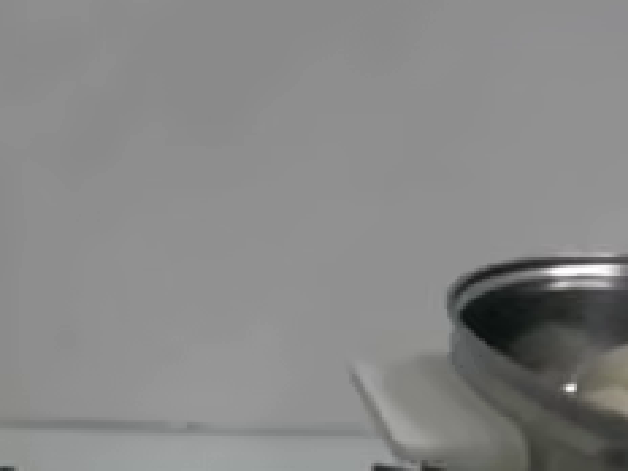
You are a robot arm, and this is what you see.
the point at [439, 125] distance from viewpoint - 28.7 inches
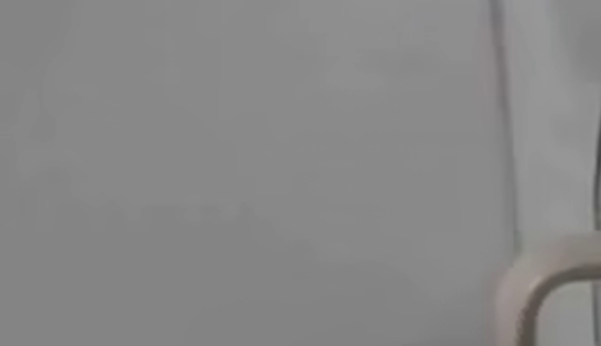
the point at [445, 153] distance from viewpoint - 22.3 inches
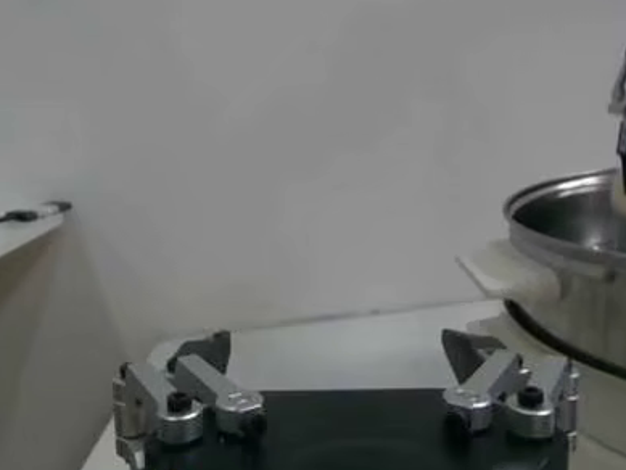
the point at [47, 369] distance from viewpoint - 31.3 inches
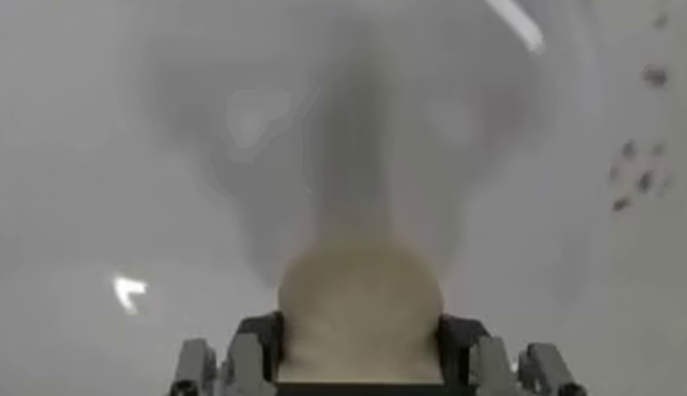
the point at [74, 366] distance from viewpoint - 10.3 inches
